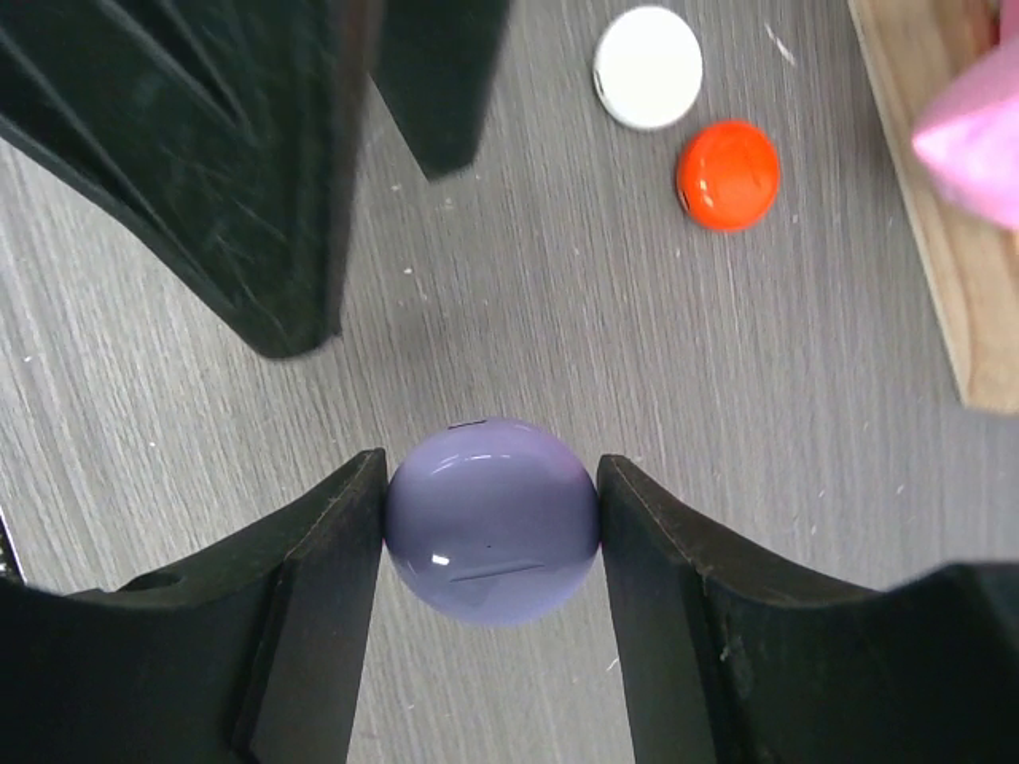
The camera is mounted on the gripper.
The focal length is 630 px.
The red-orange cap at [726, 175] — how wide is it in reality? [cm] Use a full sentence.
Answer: In reality, the red-orange cap at [726, 175] is 4.9 cm wide.
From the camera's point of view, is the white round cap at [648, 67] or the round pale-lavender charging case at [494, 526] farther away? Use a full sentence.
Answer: Of the round pale-lavender charging case at [494, 526] and the white round cap at [648, 67], the more remote from the camera is the white round cap.
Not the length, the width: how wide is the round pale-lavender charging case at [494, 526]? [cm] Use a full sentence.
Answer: To fit around the round pale-lavender charging case at [494, 526], the fingers should spread 4.5 cm.
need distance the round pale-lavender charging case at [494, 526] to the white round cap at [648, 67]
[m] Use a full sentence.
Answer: As the crow flies, the round pale-lavender charging case at [494, 526] to the white round cap at [648, 67] is 0.225 m.
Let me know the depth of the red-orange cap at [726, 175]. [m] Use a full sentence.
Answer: From the lens, the red-orange cap at [726, 175] is about 0.281 m away.
